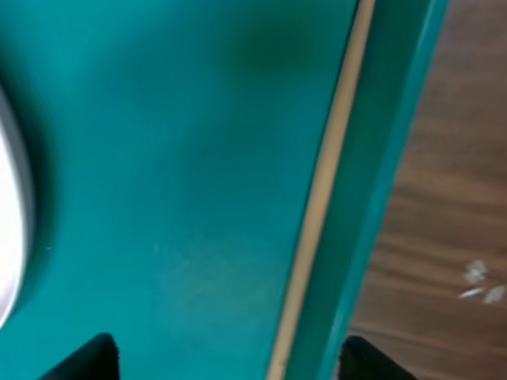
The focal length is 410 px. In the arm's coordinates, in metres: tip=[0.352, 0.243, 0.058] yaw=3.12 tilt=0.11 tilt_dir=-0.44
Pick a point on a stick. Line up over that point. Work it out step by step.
Stick: pixel (315, 220)
Spot straight below the gripper: (245, 238)
Error right in the image ≈ 0.026 m
Error up in the image ≈ 0.010 m
Image right, in the arm's axes = (cos(yaw), sin(yaw)) = (cos(3.12), sin(3.12)) = (-1.000, 0.022)
Image up, in the arm's axes = (-sin(yaw), cos(yaw)) = (-0.022, -1.000)
Move = error right × image right + error up × image up = 0.026 × (-1.000, 0.022) + 0.010 × (-0.022, -1.000) = (-0.026, -0.009) m
Target = tip + move = (0.352, 0.243) + (-0.026, -0.009) = (0.326, 0.234) m
Length of the move = √((-0.026)² + (-0.009)²) = 0.028 m
Lined up before the move (within 0.02 m)? 0.028 ≥ 0.02, so no
